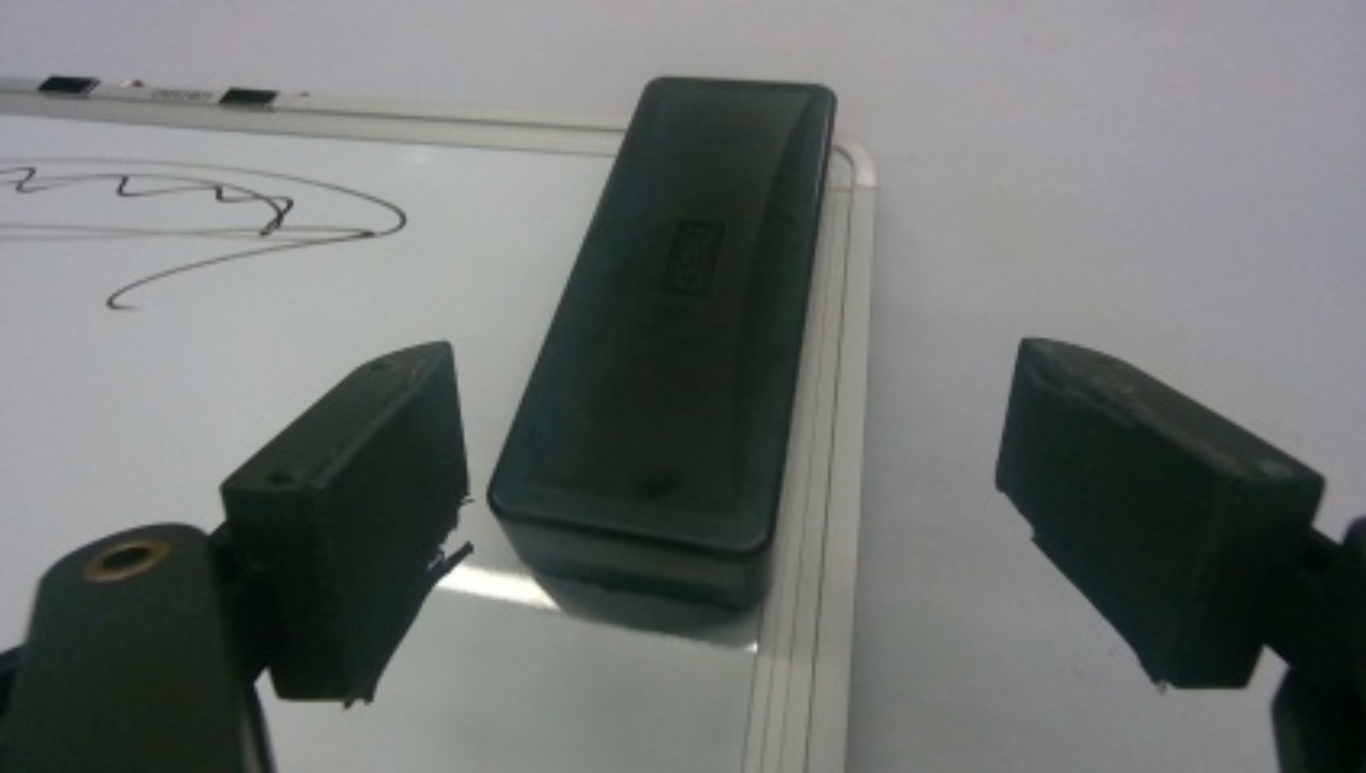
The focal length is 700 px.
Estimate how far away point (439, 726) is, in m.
0.128
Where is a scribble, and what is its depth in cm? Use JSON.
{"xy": [143, 178], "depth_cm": 21.7}
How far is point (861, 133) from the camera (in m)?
0.223
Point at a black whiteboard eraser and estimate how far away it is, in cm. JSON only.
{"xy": [639, 475], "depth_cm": 12.0}
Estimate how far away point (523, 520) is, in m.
0.119
